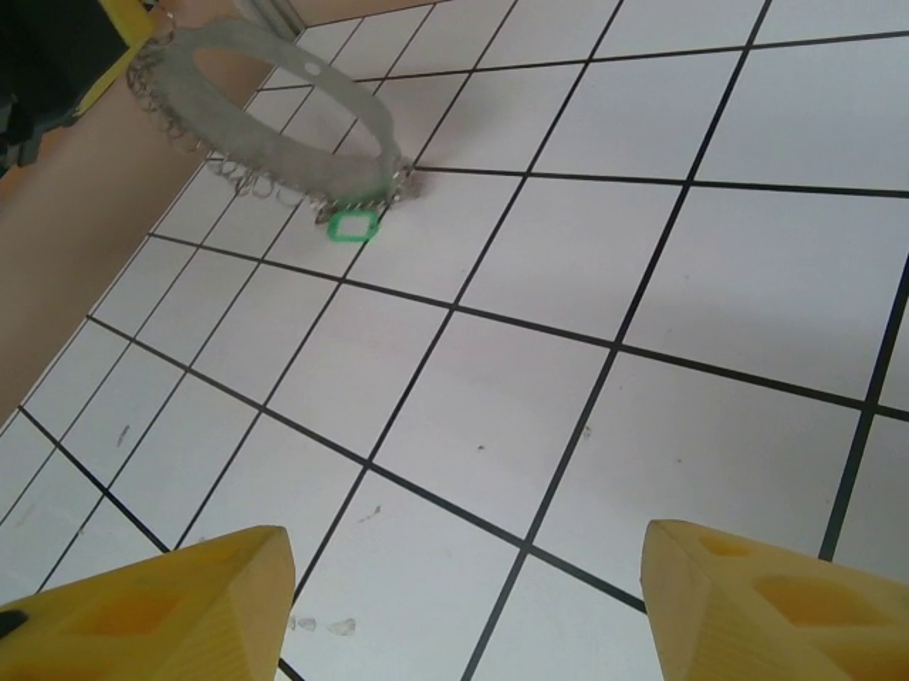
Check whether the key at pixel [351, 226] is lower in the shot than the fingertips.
No
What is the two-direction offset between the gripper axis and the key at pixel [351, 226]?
Left 78 mm / down 31 mm
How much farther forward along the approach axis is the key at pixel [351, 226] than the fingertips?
336 mm
